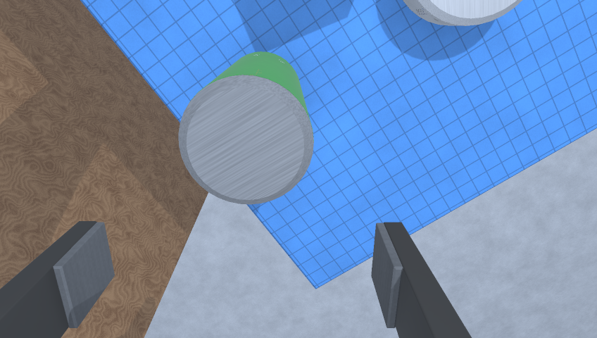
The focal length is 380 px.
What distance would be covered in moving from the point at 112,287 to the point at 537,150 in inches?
19.27

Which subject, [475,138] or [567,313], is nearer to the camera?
[475,138]

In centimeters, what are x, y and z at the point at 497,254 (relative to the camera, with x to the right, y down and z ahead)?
(64.9, 27.9, 124.3)

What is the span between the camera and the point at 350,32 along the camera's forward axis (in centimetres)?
26.0

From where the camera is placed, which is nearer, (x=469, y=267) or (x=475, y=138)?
(x=475, y=138)

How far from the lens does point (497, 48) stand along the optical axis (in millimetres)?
267

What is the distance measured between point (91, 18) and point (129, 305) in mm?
692

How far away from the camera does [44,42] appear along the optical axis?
65.5cm

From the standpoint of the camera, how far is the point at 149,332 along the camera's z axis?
1.305 m

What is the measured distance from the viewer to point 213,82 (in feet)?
0.465

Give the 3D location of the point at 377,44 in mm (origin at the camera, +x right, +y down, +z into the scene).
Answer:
(55, -86, 263)

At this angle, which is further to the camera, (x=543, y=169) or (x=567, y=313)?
(x=567, y=313)

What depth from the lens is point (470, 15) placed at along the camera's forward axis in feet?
0.740

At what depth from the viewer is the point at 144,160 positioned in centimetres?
72.5

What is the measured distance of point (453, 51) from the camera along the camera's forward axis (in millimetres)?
267

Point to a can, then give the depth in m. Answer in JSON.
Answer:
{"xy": [248, 132], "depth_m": 0.144}

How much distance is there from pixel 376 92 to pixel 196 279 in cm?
111.6

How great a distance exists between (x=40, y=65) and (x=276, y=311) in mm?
1002
